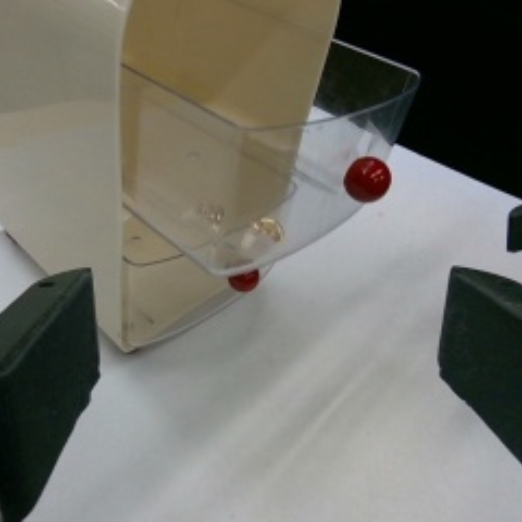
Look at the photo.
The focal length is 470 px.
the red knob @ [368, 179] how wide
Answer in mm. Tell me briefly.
Best guess: 17 mm.

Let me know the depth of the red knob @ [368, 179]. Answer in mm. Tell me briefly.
Roughly 175 mm.

